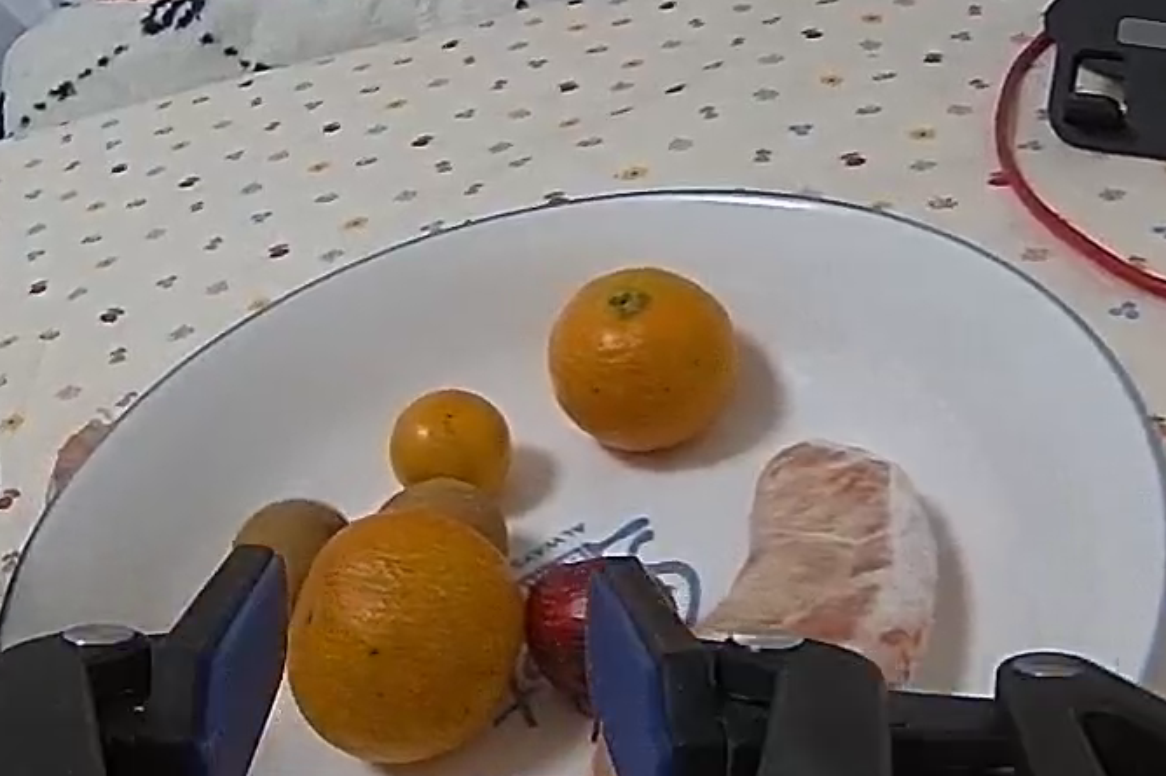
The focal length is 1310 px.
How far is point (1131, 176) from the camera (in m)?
0.32
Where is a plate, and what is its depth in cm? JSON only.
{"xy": [901, 340], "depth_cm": 25.1}
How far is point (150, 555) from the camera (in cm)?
25.4
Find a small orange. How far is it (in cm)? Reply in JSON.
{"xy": [639, 349], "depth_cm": 25.6}
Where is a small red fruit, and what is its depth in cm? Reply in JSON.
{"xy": [543, 600], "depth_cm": 21.2}
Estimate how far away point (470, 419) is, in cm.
26.2
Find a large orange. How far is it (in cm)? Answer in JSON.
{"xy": [407, 616], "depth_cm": 20.3}
